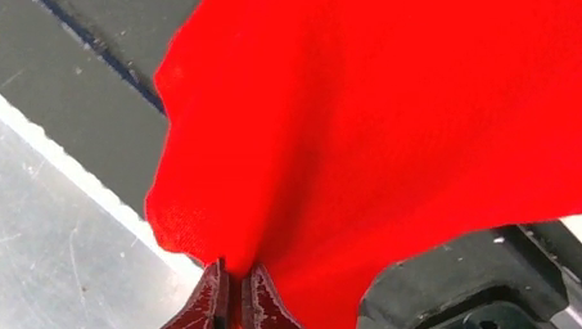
Operator: Camera distance of point (362, 319)?
Robot: 239 millimetres.
Operator: Camera distance of point (554, 176)?
Robot: 168 millimetres.
Operator: Camera distance of point (62, 197)?
Robot: 261 millimetres.
Operator: Camera distance of point (120, 215)?
Robot: 255 millimetres.
Operator: Camera distance of point (502, 106)?
Robot: 166 millimetres.
Operator: Camera distance of point (242, 285)?
Robot: 121 millimetres.
